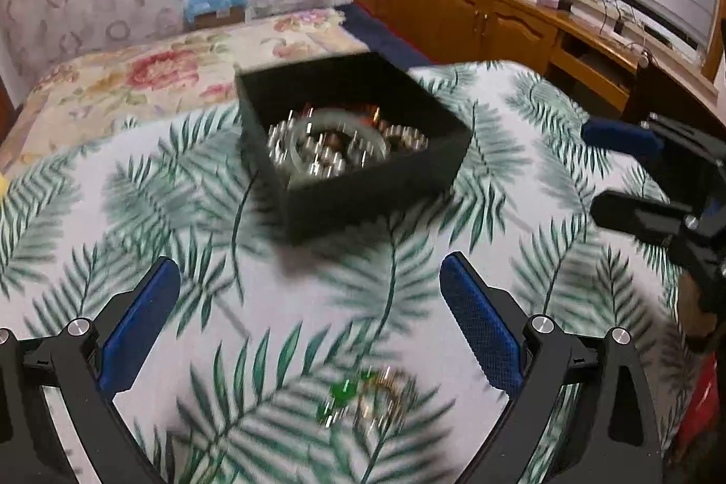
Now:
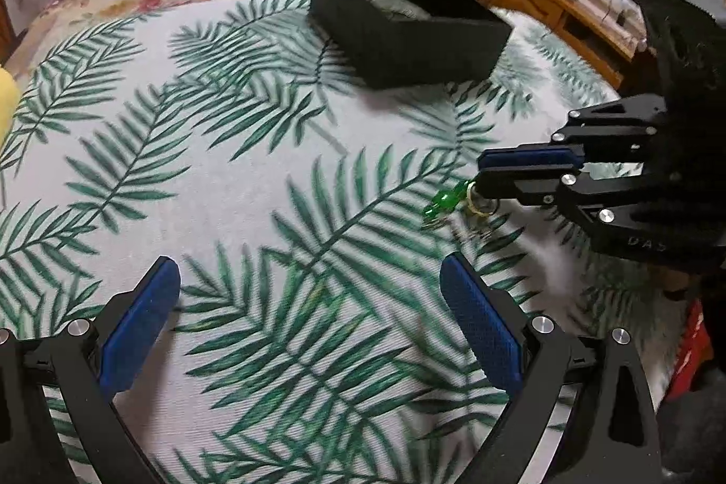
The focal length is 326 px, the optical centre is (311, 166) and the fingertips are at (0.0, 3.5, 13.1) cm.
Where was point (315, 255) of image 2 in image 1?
[211, 440]
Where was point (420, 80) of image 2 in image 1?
[354, 218]
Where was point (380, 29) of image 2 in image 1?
[281, 194]
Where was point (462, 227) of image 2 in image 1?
[370, 411]
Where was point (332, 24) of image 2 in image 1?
[257, 154]
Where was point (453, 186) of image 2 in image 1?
[367, 369]
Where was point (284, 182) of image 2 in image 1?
[188, 370]
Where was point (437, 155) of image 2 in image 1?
[355, 329]
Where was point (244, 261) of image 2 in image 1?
[155, 438]
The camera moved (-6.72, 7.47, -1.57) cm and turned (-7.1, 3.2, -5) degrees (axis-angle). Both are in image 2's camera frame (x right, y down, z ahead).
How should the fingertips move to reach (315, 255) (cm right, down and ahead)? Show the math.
In image 1: (211, 440)
Lens distortion: too large to triangulate
Depth: about 13.8 cm
Right of the camera = (x - centre x) * depth / focal length = (315 - 311) * 13.8 / 326 = 0.2 cm
Down from the camera = (y - centre y) * depth / focal length = (255 - 166) * 13.8 / 326 = 3.8 cm
Offset = (right, down, depth) - fingertips = (0.2, 3.8, 13.8) - (0.0, 3.5, 13.1) = (0.2, 0.3, 0.7) cm
Would closing now pinch that exact spot? maybe
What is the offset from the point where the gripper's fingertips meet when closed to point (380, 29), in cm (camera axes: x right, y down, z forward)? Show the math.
In image 1: (281, 194)
Lens distortion: too large to triangulate
Depth: about 18.5 cm
Right of the camera: about 4.3 cm
Down from the camera: about -8.4 cm
Offset = (right, down, depth) - fingertips = (4.3, -8.4, 18.5) - (0.0, 3.5, 13.1) = (4.3, -11.9, 5.4) cm
Would closing now pinch that exact spot? no
